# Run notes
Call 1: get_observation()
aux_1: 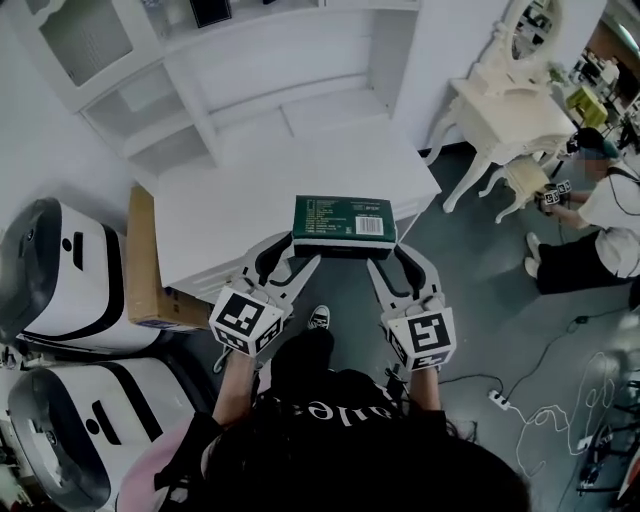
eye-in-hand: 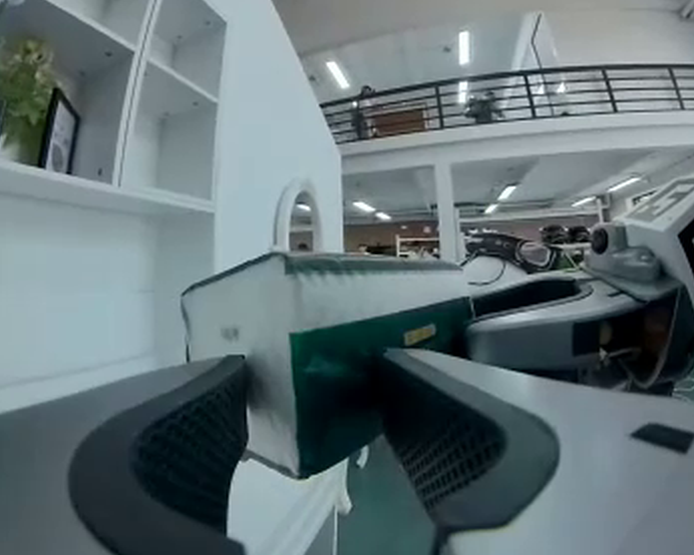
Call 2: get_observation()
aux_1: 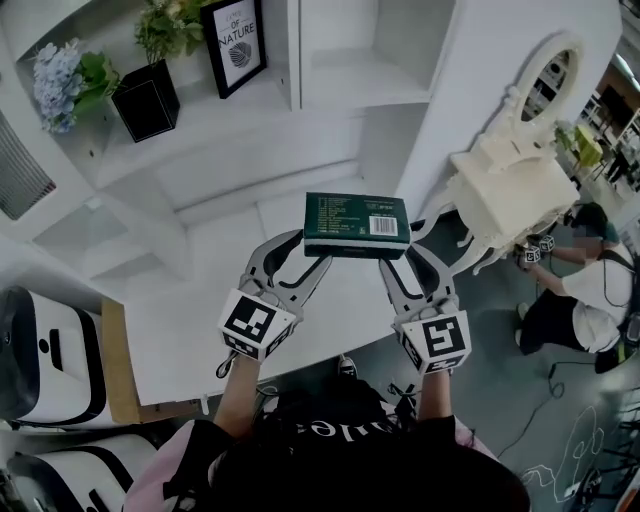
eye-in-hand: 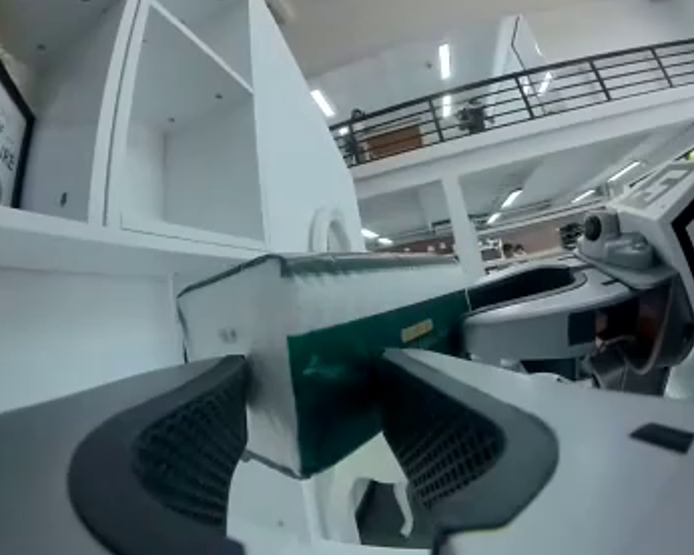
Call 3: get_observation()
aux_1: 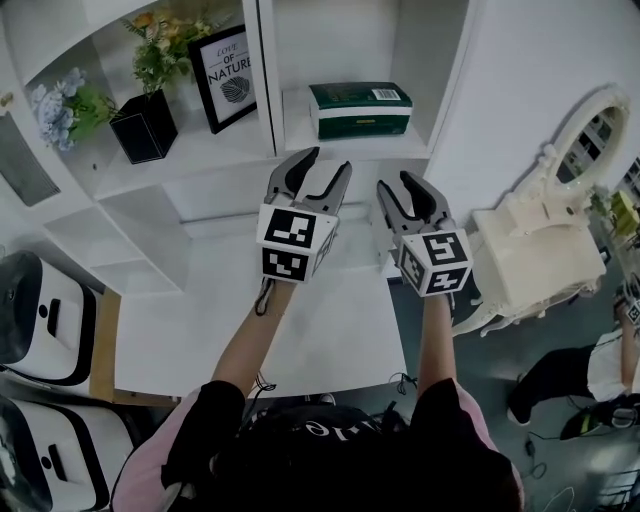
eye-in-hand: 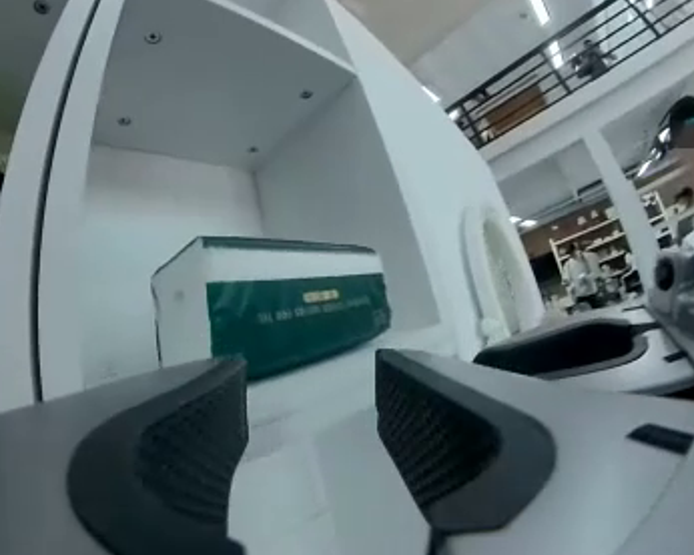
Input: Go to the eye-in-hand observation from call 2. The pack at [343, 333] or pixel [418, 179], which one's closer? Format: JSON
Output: {"answer": "pack at [343, 333]"}
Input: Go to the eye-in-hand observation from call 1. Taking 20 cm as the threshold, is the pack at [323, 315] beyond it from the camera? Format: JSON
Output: {"answer": false}
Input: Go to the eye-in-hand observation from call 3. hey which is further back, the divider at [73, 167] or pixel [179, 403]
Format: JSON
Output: {"answer": "divider at [73, 167]"}
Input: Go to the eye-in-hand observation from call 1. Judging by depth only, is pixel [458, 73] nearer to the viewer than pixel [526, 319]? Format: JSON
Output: {"answer": false}
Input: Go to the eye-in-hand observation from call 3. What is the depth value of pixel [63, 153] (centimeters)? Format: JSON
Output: {"answer_cm": 8.9}
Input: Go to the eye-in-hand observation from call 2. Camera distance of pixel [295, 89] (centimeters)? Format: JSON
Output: {"answer_cm": 151.6}
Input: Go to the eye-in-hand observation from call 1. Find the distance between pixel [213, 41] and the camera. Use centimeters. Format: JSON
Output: {"answer_cm": 71.0}
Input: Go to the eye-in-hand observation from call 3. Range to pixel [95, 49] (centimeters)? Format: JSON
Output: {"answer_cm": 10.0}
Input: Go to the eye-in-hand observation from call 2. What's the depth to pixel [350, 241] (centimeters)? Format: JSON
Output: {"answer_cm": 171.2}
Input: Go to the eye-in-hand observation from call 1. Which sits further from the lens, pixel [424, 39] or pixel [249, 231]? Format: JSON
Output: {"answer": "pixel [424, 39]"}
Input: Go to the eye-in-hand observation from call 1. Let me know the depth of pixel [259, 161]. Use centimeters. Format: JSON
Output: {"answer_cm": 137.0}
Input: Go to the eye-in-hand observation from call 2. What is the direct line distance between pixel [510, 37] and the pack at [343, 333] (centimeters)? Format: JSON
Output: {"answer_cm": 687.8}
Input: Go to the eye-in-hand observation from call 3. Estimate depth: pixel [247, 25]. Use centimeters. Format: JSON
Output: {"answer_cm": 20.4}
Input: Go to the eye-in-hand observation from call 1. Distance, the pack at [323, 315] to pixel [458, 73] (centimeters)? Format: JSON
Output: {"answer_cm": 679.8}
